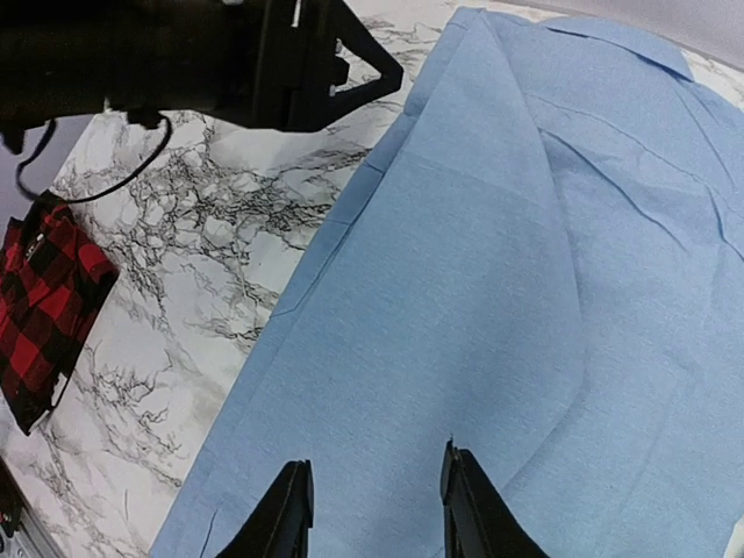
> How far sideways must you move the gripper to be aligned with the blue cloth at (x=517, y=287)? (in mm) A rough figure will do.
95 right
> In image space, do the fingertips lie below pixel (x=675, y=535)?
no
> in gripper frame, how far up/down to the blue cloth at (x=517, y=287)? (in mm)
22 down
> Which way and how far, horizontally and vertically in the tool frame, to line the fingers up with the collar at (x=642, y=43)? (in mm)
243 right, 160 up
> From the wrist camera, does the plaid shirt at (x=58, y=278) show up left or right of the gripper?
left
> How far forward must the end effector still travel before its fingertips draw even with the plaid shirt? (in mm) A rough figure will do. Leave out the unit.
238
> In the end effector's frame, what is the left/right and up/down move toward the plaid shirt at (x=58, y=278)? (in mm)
314 left, 60 down
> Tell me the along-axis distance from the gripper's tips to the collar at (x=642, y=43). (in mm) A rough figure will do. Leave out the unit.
247
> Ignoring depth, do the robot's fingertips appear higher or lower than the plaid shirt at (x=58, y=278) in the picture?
lower
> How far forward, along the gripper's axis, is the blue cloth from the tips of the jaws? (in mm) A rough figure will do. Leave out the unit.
146
